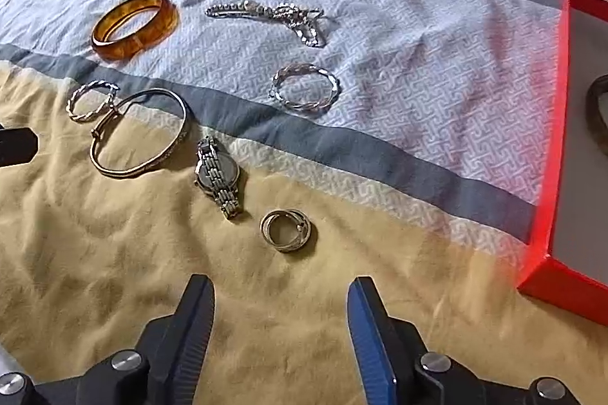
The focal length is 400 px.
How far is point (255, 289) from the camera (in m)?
0.168
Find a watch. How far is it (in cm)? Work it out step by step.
Position in the image: (216, 169)
Opposite edges: (202, 190), (234, 162)
Apparent size = sqrt((234 - 202)^2 + (190 - 162)^2) = 43 px
Real size ≈ 2.2 cm
Distance = focal length * real size / apparent size = 400 * 2.2 / 43 = 20.5 cm
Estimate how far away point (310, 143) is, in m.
0.205
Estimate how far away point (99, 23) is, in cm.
30.5
